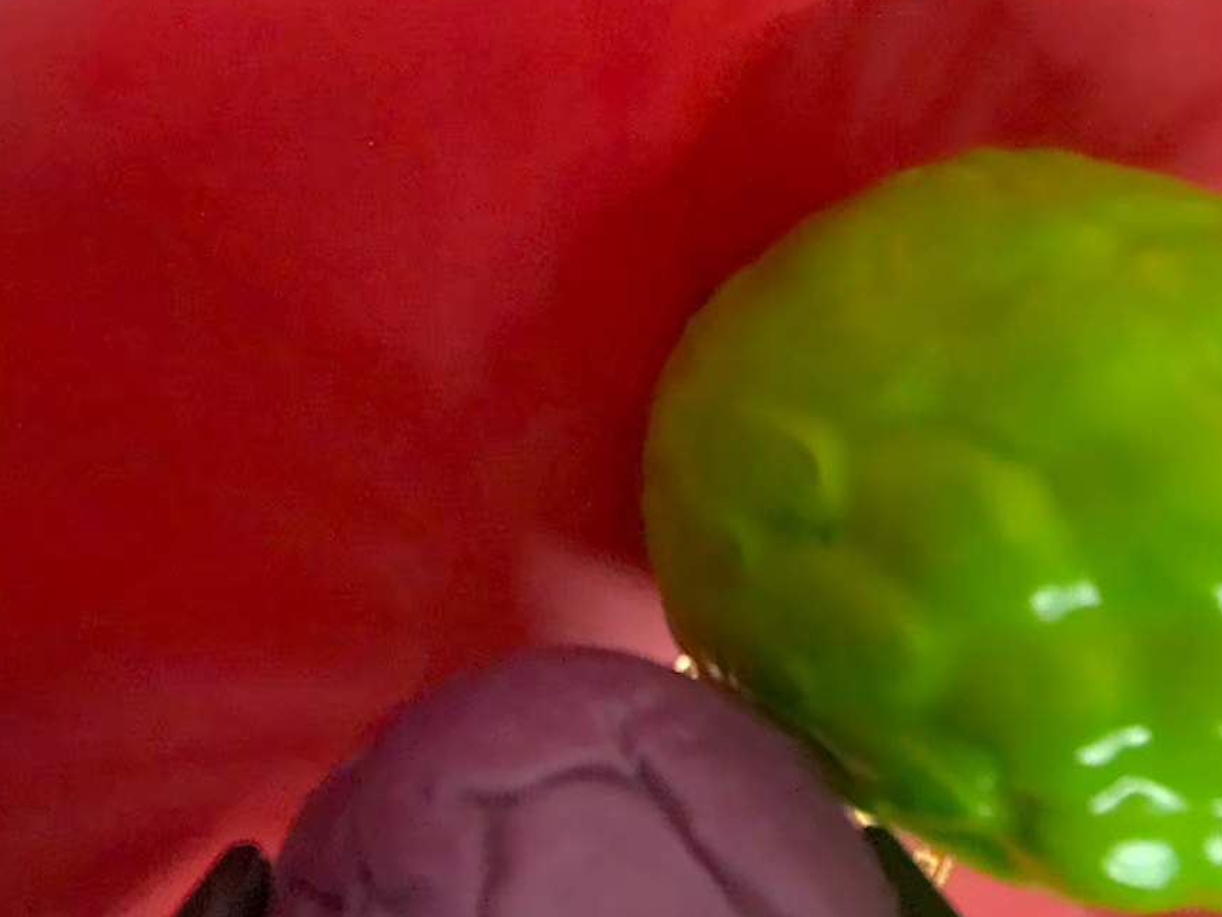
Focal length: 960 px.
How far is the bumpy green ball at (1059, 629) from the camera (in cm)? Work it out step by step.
Physical span: about 5.7 cm
Opposite edges: (987, 870), (1193, 187)
Span in pixels = sqrt((1193 - 987)^2 + (870 - 187)^2) = 713 px
Depth = focal length * physical span / span in pixels = 960 * 5.7 / 713 = 7.7 cm
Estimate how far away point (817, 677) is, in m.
0.085
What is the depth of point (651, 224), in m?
0.111
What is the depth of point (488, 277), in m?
0.104
